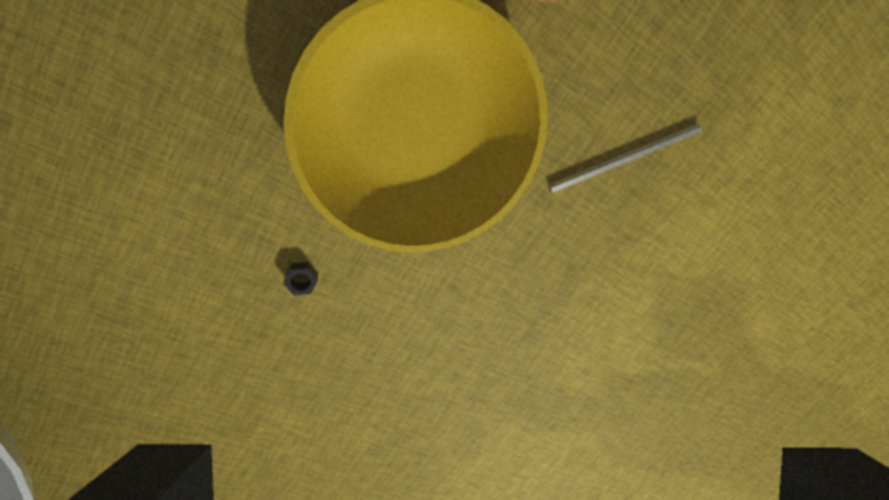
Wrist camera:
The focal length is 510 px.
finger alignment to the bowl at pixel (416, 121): 2.1 cm to the left, then 8.4 cm up
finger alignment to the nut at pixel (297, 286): 7.5 cm to the left, then 1.5 cm up
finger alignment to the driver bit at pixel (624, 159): 7.0 cm to the right, then 7.2 cm up
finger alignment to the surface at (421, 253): 2.1 cm to the left, then 2.9 cm up
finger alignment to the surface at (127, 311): 14.6 cm to the left, then 0.6 cm up
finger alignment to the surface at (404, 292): 2.9 cm to the left, then 1.0 cm up
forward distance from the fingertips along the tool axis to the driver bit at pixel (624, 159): 13.7 cm
